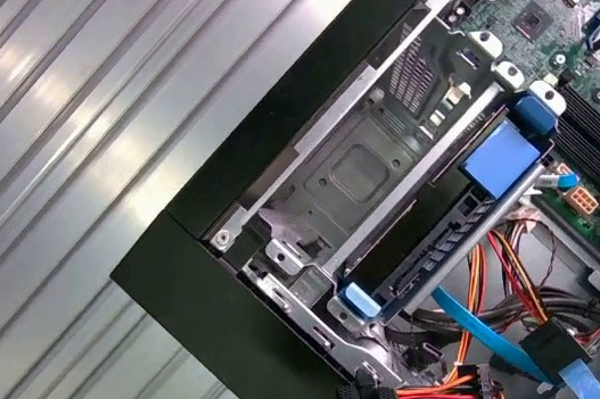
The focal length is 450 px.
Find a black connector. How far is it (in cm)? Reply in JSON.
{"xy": [550, 346], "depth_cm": 13.7}
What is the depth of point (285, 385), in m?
0.18
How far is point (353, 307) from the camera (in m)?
0.19
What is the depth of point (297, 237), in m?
0.23
